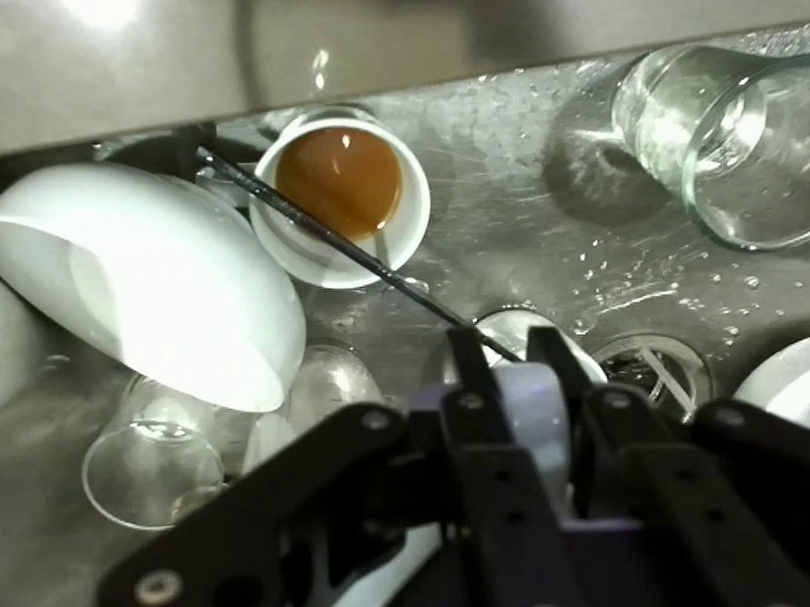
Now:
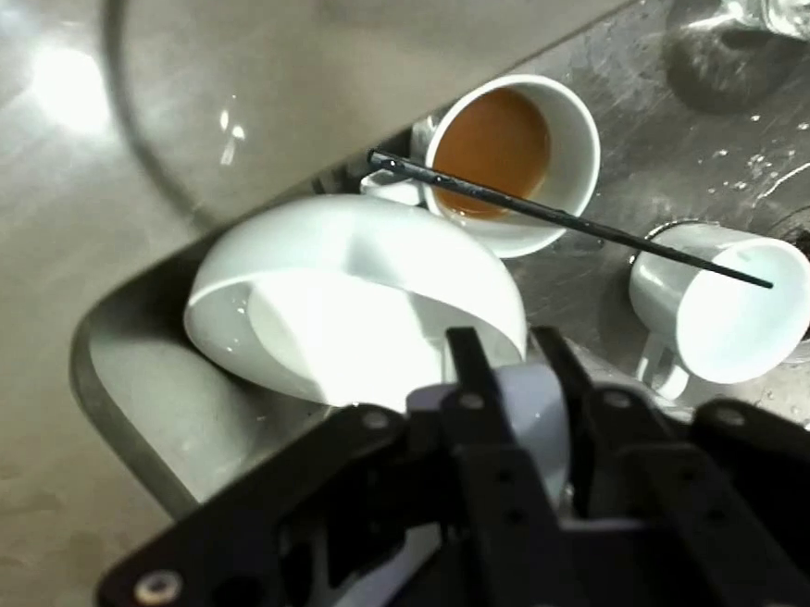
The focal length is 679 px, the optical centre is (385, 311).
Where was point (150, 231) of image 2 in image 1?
out of view
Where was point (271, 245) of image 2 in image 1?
[53, 199]
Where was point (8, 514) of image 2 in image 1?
out of view
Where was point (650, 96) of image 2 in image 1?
[522, 183]
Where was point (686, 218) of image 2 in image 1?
[525, 305]
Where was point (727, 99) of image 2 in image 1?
[596, 210]
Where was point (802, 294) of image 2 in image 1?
hidden
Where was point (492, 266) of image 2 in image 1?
[269, 289]
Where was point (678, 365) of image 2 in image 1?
hidden
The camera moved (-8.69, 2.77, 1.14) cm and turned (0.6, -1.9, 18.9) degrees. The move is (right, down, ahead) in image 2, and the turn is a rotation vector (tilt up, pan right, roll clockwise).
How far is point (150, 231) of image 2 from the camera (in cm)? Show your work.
Same point in image 1: out of view, so can't triangulate
Estimated depth ≈ 19.0 cm
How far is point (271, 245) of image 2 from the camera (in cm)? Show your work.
Same point in image 1: (53, 199)
Lens distortion: small
Corrected for the turn = (53, 199) rotated by (-0.6, 1.9, -18.9) degrees = (64, 316)
Shift in x = 64 - 271 = -207 px
Pixels from centre = 64 - 385 = -321 px
Depth = (focal length · move right - pixels from centre · move ahead) / shift = (679 · (-8.69) - (-321) · 1.14) / (-207) = (-5900.51 - (-365.94)) / (-207) = -5534.57 / (-207) = 26.7 cm
